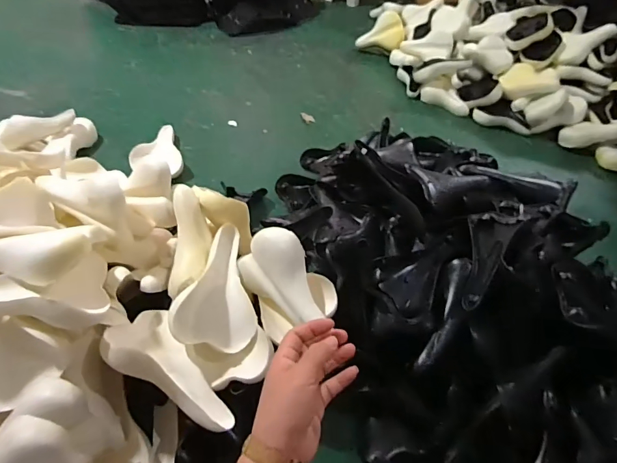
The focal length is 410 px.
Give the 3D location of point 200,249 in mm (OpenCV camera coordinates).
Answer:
(-221, 37, 839)

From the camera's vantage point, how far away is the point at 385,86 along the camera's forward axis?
186.2cm

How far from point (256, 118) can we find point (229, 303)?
0.955 meters

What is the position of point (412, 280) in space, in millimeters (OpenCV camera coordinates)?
(216, 102, 845)

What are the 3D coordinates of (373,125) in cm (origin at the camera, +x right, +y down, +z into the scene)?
(26.0, -42.3, 162.4)

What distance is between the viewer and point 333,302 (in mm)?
821

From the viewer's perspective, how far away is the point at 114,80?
1.600 metres

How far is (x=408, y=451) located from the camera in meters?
0.795

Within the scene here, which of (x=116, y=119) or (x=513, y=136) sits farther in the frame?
(x=513, y=136)

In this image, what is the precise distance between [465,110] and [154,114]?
50.15 inches

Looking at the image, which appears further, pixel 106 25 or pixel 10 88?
pixel 106 25

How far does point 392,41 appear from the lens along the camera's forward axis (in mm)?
2012

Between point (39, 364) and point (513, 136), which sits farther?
point (513, 136)

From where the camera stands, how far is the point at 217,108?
1578 millimetres

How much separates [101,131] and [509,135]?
1.556 m

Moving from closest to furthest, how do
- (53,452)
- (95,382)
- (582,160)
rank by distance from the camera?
1. (53,452)
2. (95,382)
3. (582,160)

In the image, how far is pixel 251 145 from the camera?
1421mm

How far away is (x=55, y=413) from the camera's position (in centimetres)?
61.4

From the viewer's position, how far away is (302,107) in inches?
65.45

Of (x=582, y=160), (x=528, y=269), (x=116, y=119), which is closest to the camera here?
(x=528, y=269)

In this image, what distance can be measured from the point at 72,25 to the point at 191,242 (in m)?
1.628

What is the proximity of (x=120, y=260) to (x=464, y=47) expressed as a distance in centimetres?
167.9

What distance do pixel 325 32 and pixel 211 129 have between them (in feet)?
3.742
